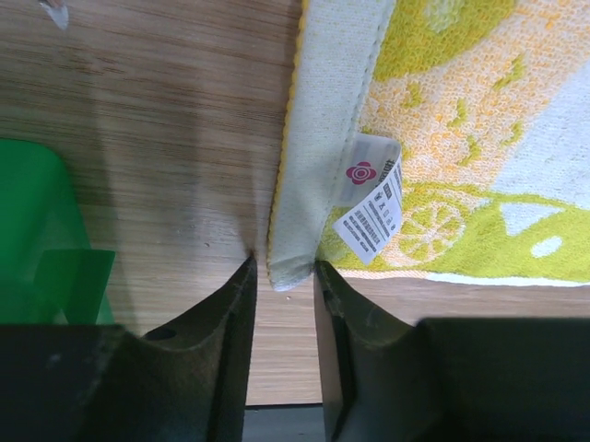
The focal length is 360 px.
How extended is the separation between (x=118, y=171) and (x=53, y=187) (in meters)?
0.020

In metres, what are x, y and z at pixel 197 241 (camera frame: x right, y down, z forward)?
(-0.037, 0.007, 0.137)

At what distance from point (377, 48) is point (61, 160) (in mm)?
93

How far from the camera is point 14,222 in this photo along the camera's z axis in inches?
2.94

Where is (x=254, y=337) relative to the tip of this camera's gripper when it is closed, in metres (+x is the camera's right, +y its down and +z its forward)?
(-0.019, 0.045, 0.049)

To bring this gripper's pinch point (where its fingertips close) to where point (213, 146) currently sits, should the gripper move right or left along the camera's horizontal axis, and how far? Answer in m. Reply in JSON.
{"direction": "left", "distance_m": 0.021}

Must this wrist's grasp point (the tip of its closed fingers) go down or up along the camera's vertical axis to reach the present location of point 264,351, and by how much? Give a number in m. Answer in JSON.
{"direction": "down", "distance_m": 0.057}

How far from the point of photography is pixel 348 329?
0.077 m

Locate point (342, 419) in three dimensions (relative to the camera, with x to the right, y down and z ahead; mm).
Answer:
(9, 39, 71)

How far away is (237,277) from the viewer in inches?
4.65

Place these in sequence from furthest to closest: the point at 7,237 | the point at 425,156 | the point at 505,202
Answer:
1. the point at 505,202
2. the point at 425,156
3. the point at 7,237

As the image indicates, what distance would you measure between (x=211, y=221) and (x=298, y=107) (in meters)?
0.055

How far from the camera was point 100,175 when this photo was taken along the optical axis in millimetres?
110

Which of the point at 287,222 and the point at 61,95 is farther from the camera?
the point at 287,222

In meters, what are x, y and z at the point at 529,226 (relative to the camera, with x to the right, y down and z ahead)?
(0.095, 0.002, 0.146)

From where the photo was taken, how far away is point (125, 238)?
13.1 cm

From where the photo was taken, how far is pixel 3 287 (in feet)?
0.196

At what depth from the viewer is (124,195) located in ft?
0.384

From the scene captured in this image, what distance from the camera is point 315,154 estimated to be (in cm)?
10.6

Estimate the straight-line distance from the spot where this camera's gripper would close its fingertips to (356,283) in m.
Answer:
0.039

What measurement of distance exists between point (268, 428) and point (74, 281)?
0.279 m

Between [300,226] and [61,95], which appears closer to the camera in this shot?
[61,95]

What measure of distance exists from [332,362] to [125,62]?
0.282 feet

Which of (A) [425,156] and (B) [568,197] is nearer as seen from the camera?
(A) [425,156]

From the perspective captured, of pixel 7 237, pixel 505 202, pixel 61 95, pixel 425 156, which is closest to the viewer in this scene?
pixel 7 237

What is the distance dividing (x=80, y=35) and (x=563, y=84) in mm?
124

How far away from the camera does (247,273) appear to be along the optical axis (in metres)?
0.122
